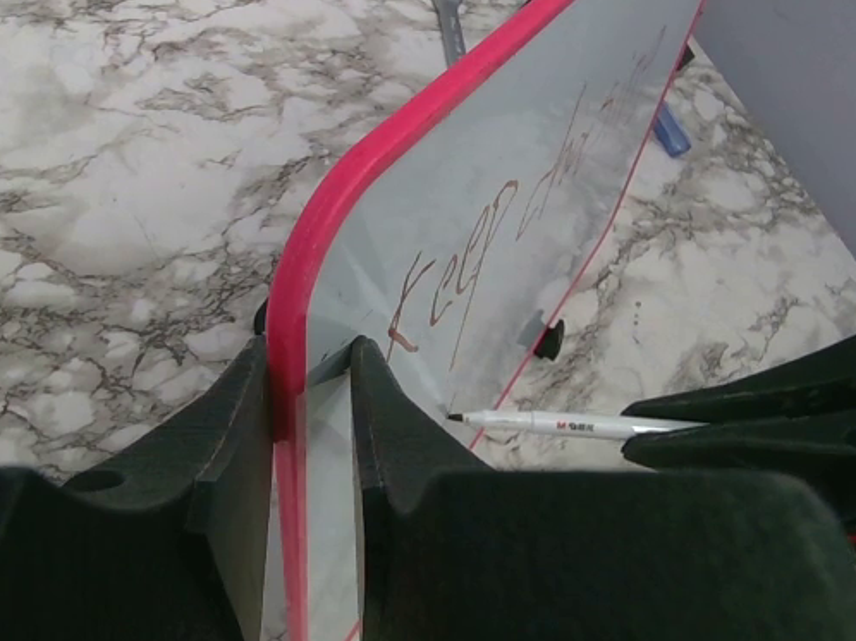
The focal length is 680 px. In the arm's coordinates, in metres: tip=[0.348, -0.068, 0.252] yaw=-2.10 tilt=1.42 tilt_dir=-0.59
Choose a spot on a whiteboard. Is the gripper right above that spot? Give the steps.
Whiteboard: pixel (451, 234)
Going straight down, the gripper lands at: (313, 354)
Error right in the picture ≈ 0.036 m
Error up in the picture ≈ 0.038 m
Picture right, in the arm's axes = (cos(yaw), sin(yaw)) = (cos(-2.10), sin(-2.10)) = (-0.505, -0.863)
Picture up, in the arm's axes = (-sin(yaw), cos(yaw)) = (0.863, -0.505)
Move = error right * picture right + error up * picture up = 0.036 * (-0.505, -0.863) + 0.038 * (0.863, -0.505) = (0.015, -0.050) m
Target = tip + move = (0.348, -0.068) + (0.015, -0.050) = (0.363, -0.118) m
Distance to move = sqrt(0.015^2 + (-0.050)^2) = 0.052 m
Lined up (within 0.02 m)? 0.052 >= 0.02, so no
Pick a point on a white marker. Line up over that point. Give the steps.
White marker: pixel (585, 425)
Going straight down, the gripper lands at: (313, 354)
Error right in the picture ≈ 0.152 m
Error up in the picture ≈ 0.029 m (measured parallel to the ground, though from here the point appears below the landing spot)
Picture right, in the arm's axes = (cos(yaw), sin(yaw)) = (cos(-2.10), sin(-2.10)) = (-0.505, -0.863)
Picture up, in the arm's axes = (-sin(yaw), cos(yaw)) = (0.863, -0.505)
Move = error right * picture right + error up * picture up = 0.152 * (-0.505, -0.863) + 0.029 * (0.863, -0.505) = (-0.052, -0.146) m
Target = tip + move = (0.348, -0.068) + (-0.052, -0.146) = (0.296, -0.214) m
Distance to move = sqrt((-0.052)^2 + (-0.146)^2) = 0.155 m
Lined up to begin with (within 0.02 m)? 0.155 >= 0.02, so no
